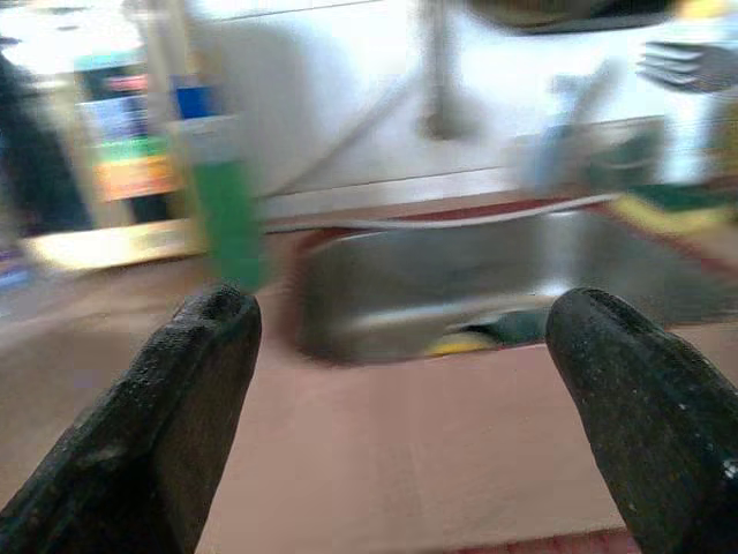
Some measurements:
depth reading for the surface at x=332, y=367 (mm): 346
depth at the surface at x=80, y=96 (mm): 458
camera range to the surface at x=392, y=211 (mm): 671
